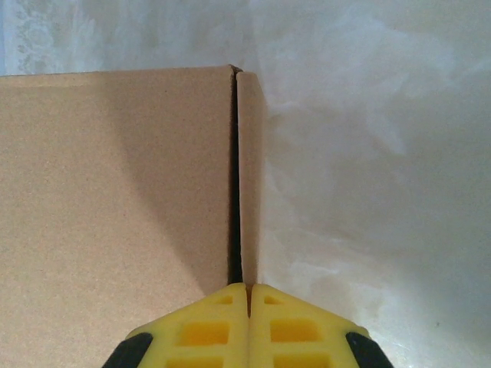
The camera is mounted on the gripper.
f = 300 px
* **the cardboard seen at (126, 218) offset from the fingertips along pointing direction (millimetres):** 23
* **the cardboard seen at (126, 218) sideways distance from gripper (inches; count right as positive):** -1.7
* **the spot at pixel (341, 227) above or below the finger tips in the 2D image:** above
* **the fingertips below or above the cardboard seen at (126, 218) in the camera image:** below
